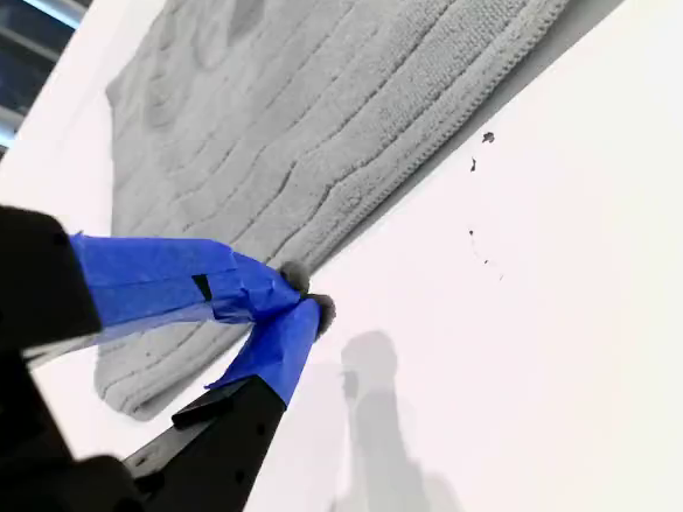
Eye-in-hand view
Is the spot at (604,503) more than 20 cm from where the picture was taken? Answer yes or no.
=> No
Where in the image can you see the towel?
=> (328,112)
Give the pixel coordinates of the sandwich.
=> I'd need a view that shows the sandwich, and this one doesn't.
Pick the farther one: the spot at (626,453) or the spot at (242,121).
=> The spot at (242,121)
